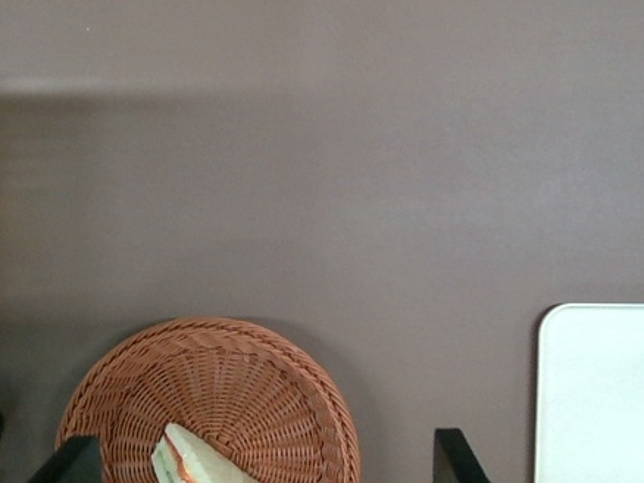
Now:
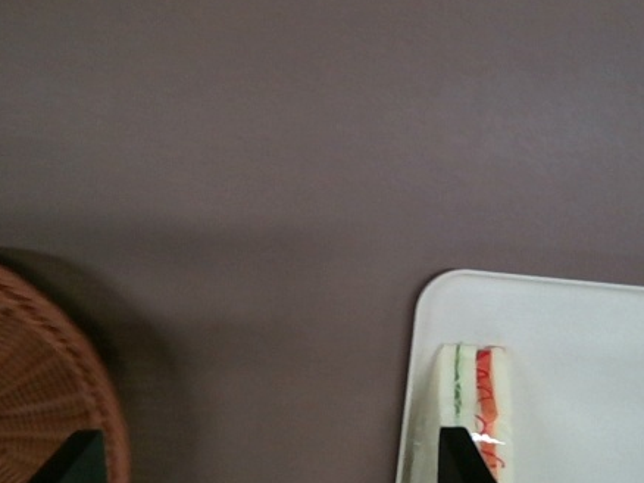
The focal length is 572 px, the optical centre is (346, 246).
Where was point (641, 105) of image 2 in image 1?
out of view
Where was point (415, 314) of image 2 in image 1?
[538, 338]
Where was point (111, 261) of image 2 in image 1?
[322, 320]
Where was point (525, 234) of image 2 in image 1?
[605, 276]
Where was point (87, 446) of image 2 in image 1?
on the gripper
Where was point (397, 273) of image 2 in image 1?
[522, 310]
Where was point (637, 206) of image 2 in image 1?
out of view
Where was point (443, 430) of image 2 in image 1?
on the gripper
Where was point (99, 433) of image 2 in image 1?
on the gripper
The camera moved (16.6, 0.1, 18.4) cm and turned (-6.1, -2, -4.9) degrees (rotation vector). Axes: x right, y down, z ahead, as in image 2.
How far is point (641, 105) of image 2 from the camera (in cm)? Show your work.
Match in image 1: out of view, so can't triangulate
Depth ~ 40.1 cm
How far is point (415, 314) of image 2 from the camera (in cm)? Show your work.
Match in image 1: (538, 338)
Lens distortion: small
Corrected for the turn = (538, 338) rotated by (6.1, 2, 4.9) degrees = (552, 294)
Shift in x = 552 - 415 = 137 px
Pixels from centre = 552 - 346 = 206 px
Depth = (focal length * move right - pixels from centre * move ahead) / shift = (572 * 16.6 - 206 * 18.4) / 137 = (9495.2 - 3790.4) / 137 = 5704.8 / 137 = 41.6 cm
